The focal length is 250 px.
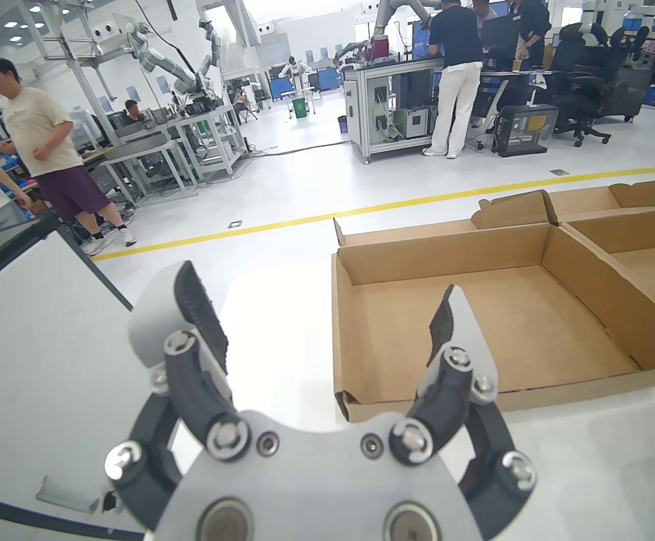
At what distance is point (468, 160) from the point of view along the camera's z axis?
2.484m

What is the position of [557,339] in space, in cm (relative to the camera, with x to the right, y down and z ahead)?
(27.4, 7.6, 26.5)

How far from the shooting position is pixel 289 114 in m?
5.826

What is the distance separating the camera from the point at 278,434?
2.38 inches

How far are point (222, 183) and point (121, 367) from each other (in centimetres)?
327.7

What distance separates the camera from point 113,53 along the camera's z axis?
295.7 centimetres

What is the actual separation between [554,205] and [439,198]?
1634 mm

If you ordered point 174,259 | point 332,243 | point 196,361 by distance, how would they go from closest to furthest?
point 196,361, point 332,243, point 174,259

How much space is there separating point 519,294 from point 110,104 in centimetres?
538.7

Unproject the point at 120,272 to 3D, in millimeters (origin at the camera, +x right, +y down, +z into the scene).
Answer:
(-1740, -14, 2066)

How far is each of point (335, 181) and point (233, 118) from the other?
2676 mm

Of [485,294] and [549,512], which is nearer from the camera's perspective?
[549,512]

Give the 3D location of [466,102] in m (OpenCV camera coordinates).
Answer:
(1.453, -1.691, 2.308)

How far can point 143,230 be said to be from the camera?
263.6 cm

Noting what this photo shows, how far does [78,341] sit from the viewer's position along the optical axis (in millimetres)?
404

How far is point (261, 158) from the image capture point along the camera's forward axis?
3821mm

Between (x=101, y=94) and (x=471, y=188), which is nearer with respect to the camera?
(x=471, y=188)

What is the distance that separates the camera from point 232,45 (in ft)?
14.240

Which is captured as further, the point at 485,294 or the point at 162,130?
the point at 162,130

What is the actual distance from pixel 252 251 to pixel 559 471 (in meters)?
1.909

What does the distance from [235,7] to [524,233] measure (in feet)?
19.992

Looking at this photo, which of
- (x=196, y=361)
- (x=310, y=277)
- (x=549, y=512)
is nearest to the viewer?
(x=196, y=361)

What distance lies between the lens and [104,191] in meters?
3.194
